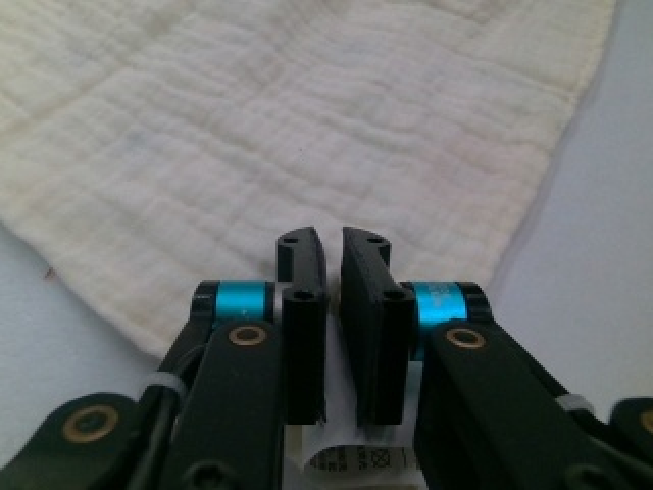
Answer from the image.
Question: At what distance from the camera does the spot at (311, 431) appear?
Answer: 3.2in

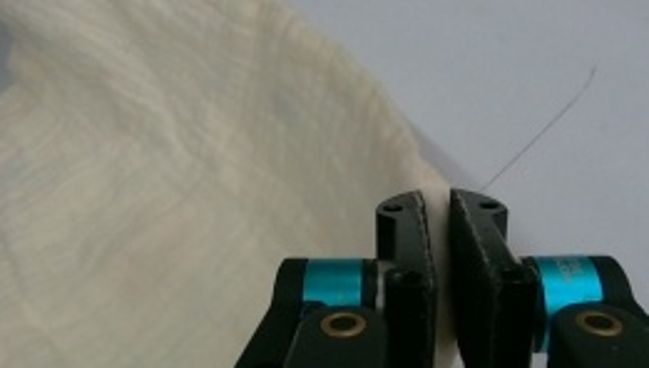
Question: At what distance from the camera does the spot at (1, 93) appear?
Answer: 12.3in

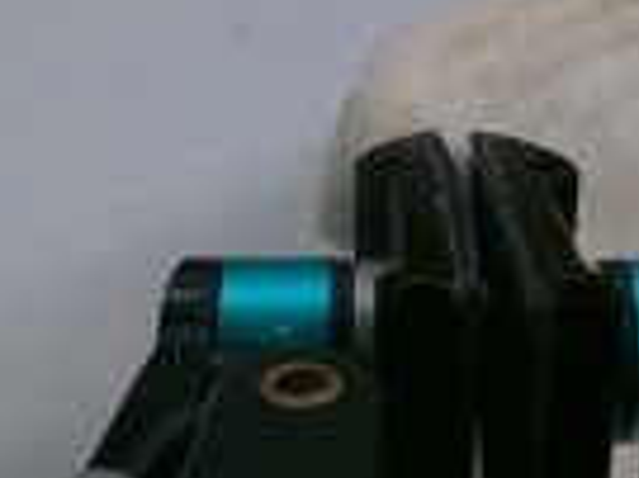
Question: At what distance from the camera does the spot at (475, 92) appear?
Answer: 6.3in

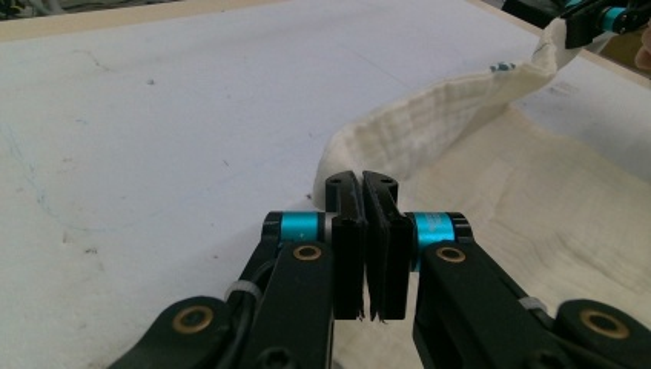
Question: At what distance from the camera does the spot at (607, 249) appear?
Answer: 8.7in

